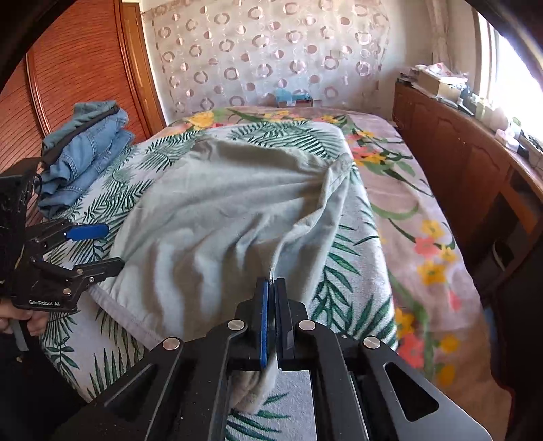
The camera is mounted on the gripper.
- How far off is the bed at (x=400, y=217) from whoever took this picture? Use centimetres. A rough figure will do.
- It's roughly 55 centimetres from the lens.
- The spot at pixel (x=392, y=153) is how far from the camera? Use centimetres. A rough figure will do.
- Roughly 80 centimetres.
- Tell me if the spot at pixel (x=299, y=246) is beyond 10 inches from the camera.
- No.
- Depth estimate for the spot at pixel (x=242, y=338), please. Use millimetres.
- Roughly 75 millimetres from the viewpoint.
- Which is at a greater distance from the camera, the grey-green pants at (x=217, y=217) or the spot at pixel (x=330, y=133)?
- The spot at pixel (x=330, y=133) sits farther back.
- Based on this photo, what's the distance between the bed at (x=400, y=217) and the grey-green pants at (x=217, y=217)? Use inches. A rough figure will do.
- It's about 23 inches.
